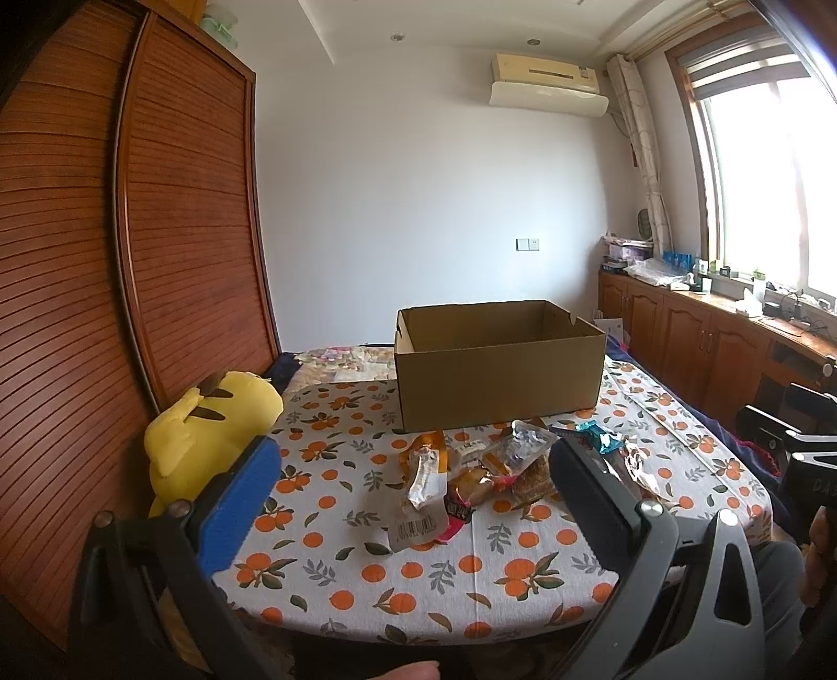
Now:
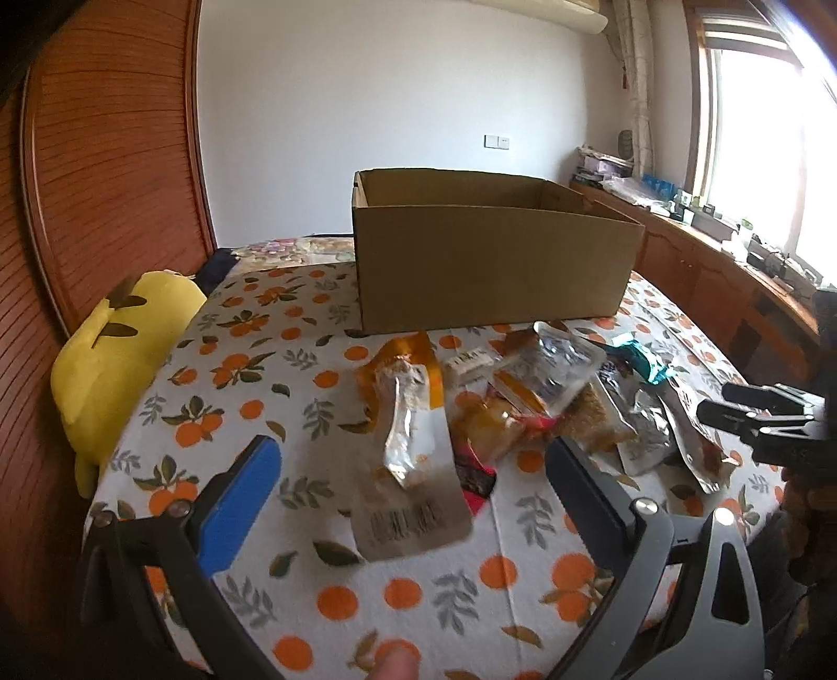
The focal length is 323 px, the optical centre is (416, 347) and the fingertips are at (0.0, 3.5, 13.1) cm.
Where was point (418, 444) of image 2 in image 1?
[428, 490]
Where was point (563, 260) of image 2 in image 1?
[541, 375]
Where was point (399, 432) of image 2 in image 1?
[418, 484]
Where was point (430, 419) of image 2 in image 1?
[437, 478]
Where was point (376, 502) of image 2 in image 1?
[402, 518]
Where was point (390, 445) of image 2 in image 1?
[412, 489]
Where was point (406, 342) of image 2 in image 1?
[429, 436]
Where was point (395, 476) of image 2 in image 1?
[413, 504]
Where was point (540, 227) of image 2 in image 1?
[528, 354]
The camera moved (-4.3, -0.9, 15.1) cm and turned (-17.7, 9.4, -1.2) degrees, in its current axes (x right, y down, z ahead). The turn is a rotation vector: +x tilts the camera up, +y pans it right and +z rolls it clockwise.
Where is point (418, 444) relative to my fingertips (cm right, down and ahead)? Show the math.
In image 1: (428, 490)
Lens distortion: too large to triangulate
Estimated depth ≈ 17.4 cm
Right of the camera ≈ 0.1 cm
Down from the camera ≈ 5.4 cm
Offset = (right, down, depth) − fingertips = (0.1, 5.4, 17.4) − (0.0, 3.5, 13.1) = (0.1, 1.9, 4.3) cm
Between the fingers? no
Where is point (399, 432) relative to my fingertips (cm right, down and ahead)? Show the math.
In image 1: (418, 484)
Lens distortion: too large to triangulate
Estimated depth ≈ 17.7 cm
Right of the camera = (x − centre x) × depth / focal length = (399 − 416) × 17.7 / 323 = -0.9 cm
Down from the camera = (y − centre y) × depth / focal length = (432 − 347) × 17.7 / 323 = 4.7 cm
Offset = (right, down, depth) − fingertips = (-0.9, 4.7, 17.7) − (0.0, 3.5, 13.1) = (-0.9, 1.2, 4.6) cm
Between the fingers? no
